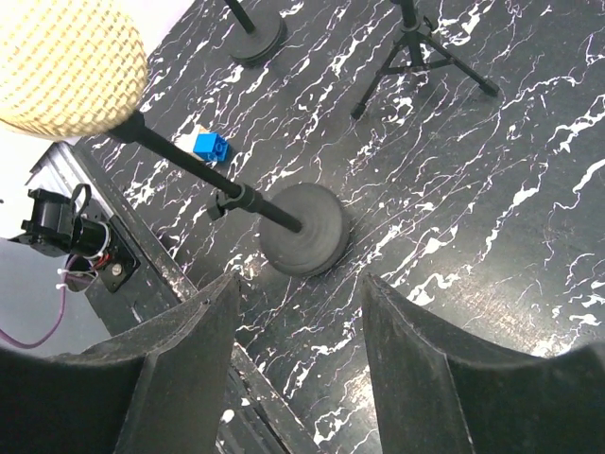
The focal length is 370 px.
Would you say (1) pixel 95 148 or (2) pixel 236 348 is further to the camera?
(1) pixel 95 148

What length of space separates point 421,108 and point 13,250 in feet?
2.677

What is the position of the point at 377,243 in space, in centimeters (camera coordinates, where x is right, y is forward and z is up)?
(9.1, 45.2, -1.5)

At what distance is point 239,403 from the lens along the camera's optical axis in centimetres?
46.7

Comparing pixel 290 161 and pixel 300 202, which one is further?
pixel 290 161

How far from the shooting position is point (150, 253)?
59.8 cm

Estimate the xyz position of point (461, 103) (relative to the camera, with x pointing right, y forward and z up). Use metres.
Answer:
(0.199, 0.461, 0.159)

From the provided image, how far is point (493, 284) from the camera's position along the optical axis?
0.389m

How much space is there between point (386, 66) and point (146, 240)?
1.478ft

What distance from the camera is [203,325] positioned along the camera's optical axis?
3.78 inches

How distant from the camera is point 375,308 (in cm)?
11.7

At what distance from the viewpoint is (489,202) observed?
41.4cm

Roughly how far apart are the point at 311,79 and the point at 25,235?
1.529ft

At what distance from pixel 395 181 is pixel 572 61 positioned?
0.787 feet

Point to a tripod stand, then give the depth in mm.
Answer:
(421,52), 456 mm

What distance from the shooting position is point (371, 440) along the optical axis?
1.287 feet

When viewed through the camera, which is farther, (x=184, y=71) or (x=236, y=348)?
(x=184, y=71)

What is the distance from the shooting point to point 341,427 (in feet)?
1.339
